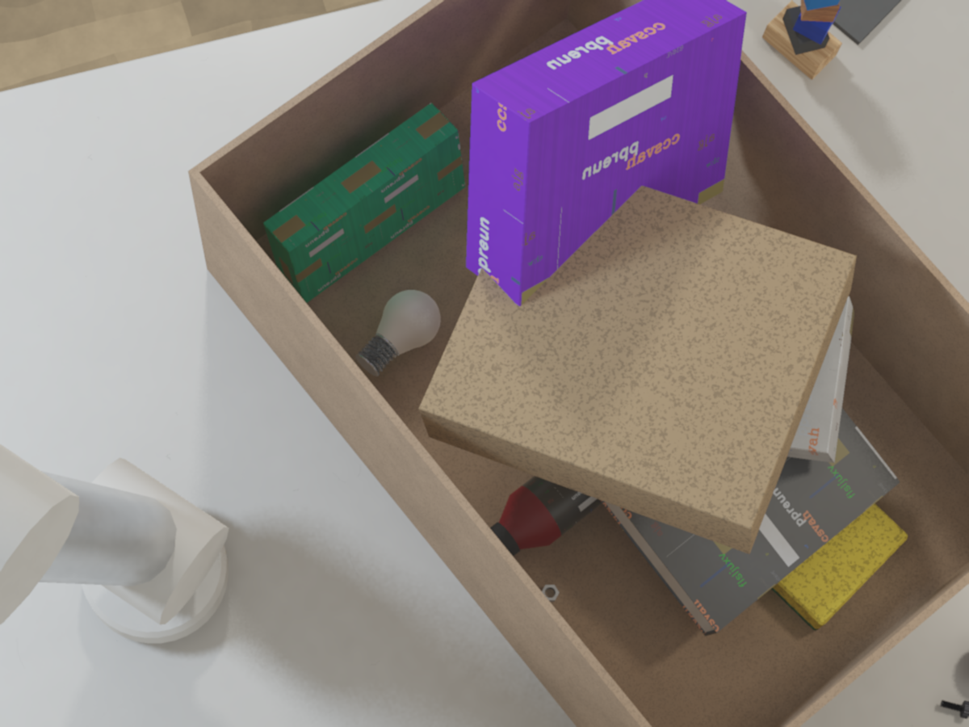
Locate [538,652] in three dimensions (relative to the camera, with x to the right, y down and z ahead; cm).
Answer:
(4.2, 22.3, 162.6)

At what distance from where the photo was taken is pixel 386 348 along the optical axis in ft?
5.71

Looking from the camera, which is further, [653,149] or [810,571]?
[810,571]

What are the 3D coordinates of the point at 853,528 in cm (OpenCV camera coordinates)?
(30.3, 13.5, 172.3)

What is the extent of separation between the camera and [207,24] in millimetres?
2770

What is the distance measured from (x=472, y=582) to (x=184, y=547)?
248 millimetres

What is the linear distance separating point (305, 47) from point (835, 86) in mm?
472

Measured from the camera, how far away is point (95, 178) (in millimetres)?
1806

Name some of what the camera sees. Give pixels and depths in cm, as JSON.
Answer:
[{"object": "box", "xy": [367, 203], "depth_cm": 171.7}]

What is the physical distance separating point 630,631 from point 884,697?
21.5cm

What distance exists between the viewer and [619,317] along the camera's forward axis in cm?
155.3

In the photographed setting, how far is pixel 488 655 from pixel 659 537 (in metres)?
0.17

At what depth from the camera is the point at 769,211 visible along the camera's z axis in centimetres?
177.1

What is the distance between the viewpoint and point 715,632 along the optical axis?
165.8 cm

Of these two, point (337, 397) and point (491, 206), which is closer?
point (491, 206)

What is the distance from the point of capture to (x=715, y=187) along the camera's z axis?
1.66 meters

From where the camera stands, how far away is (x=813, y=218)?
170.6cm

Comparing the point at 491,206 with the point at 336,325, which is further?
the point at 336,325
